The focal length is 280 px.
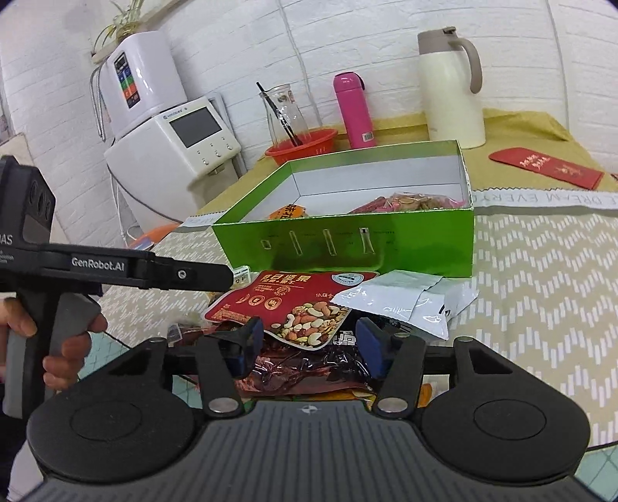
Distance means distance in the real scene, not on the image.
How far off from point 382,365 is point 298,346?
0.11 m

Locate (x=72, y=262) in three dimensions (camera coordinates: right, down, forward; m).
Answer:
(-0.130, 0.006, 0.118)

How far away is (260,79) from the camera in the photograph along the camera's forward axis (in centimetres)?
72.3

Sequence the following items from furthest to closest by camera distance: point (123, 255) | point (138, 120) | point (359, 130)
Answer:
point (138, 120), point (359, 130), point (123, 255)

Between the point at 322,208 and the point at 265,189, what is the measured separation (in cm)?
9.3

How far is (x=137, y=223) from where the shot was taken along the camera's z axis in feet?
3.39

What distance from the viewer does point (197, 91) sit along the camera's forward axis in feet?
2.68

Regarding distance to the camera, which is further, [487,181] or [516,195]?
[487,181]

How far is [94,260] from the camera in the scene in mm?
128

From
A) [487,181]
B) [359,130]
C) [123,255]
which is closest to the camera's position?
[123,255]

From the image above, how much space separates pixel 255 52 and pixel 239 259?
0.67 m

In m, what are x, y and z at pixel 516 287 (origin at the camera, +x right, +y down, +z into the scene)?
(0.178, 0.031, 0.201)

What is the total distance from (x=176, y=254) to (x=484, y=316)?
478 millimetres

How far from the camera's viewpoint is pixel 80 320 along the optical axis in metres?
0.14

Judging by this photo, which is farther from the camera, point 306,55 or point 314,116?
point 314,116

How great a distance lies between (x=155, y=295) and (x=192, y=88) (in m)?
0.78

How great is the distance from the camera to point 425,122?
2.025 ft

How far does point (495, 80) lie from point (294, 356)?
713 mm

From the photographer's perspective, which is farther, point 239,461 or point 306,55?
point 306,55

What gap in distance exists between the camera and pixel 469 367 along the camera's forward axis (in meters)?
0.07

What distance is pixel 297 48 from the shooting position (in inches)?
24.81

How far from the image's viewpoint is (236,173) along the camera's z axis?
0.94 meters

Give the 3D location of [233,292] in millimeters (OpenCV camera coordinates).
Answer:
(-75, 41, 275)
